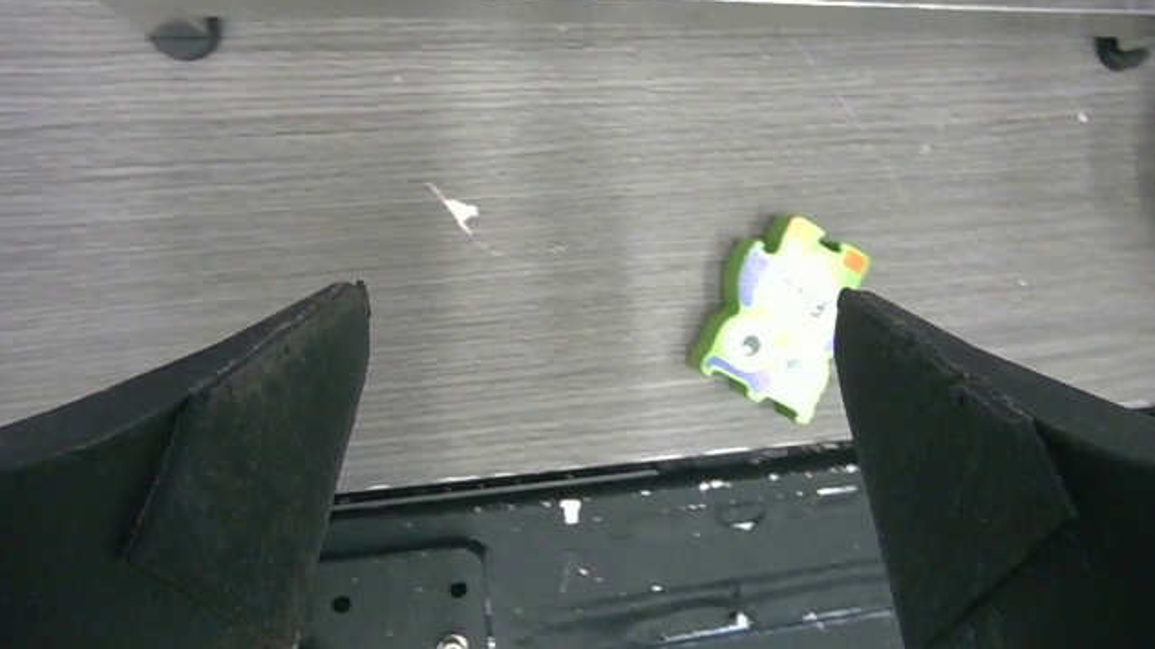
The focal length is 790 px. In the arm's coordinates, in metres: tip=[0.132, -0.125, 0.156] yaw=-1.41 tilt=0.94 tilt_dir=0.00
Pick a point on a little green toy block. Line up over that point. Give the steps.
Little green toy block: pixel (764, 344)
Going straight down, the gripper lands at: (519, 282)
Error right in the image ≈ 0.089 m
Error up in the image ≈ -0.024 m
Image right, in the arm's axes = (cos(yaw), sin(yaw)) = (cos(-1.41), sin(-1.41)) = (0.160, -0.987)
Image up, in the arm's axes = (-sin(yaw), cos(yaw)) = (0.987, 0.160)
Move = error right × image right + error up × image up = 0.089 × (0.160, -0.987) + (-0.024) × (0.987, 0.160) = (-0.009, -0.092) m
New position = tip + move = (0.132, -0.125) + (-0.009, -0.092) = (0.123, -0.217) m
Length of the move = √((-0.009)² + (-0.092)²) = 0.092 m
Lined up before moving (within 0.02 m)? 0.092 ≥ 0.02, so no
